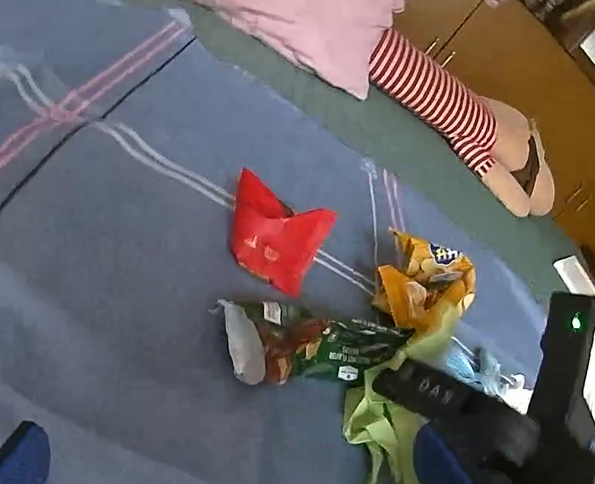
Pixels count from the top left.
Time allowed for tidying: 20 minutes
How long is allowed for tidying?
The time allowed for tidying is 20 minutes.
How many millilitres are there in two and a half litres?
2,500 millilitres
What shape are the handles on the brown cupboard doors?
Long, thin bars
Judging from the image, how far is the green sheet at pixel (x=365, y=123) from the surface at (x=335, y=135)?
Approximately 15.7 cm.
If you measured straight from the spot at pixel (x=453, y=115) to the surface at (x=128, y=480) with a ruler, what would you get?
Approximately 105.1 cm.
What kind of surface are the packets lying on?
A blue cloth with stripes
How far is the spot at pixel (x=453, y=115) from where the picture was taken?
Approximately 102.0 cm.
Depth estimate for the green sheet at pixel (x=365, y=123), please.
Approximately 74.7 cm.
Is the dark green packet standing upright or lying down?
The dark green packet is lying down.
